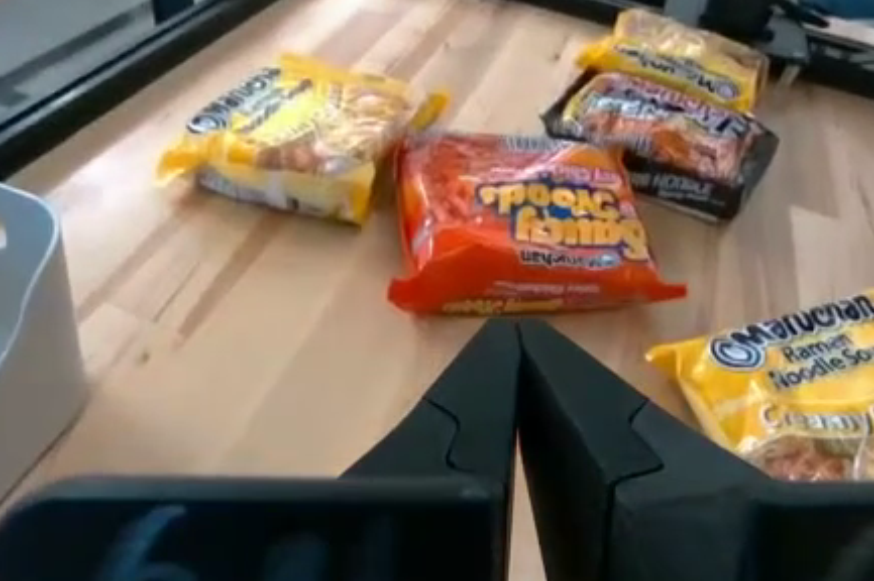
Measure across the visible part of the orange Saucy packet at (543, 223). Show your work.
Actual size ≈ 11.9 cm
Edge pixels: (402, 223), (640, 223)
Apparent size = 640 − 402 = 238 px
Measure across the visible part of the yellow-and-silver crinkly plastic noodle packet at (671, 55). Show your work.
Actual size ≈ 11.8 cm
Edge pixels: (607, 37), (764, 81)
Apparent size = √((764 − 607)² + (81 − 37)²) = 163 px
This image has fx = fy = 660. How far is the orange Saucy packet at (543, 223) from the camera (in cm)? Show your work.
Depth = focal length × actual size / apparent size = 660 × 11.9 / 238 = 33.0 cm
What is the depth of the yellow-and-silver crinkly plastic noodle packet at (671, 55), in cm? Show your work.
Depth = focal length × actual size / apparent size = 660 × 11.8 / 163 = 47.8 cm
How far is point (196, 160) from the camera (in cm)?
32.5
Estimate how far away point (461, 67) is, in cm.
49.3
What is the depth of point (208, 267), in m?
0.308
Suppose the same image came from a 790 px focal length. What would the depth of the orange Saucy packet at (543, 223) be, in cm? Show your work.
Depth = focal length × actual size / apparent size = 790 × 11.9 / 238 = 39.5 cm
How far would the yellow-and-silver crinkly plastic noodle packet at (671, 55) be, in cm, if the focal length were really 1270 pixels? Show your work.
Depth = focal length × actual size / apparent size = 1270 × 11.8 / 163 = 91.9 cm
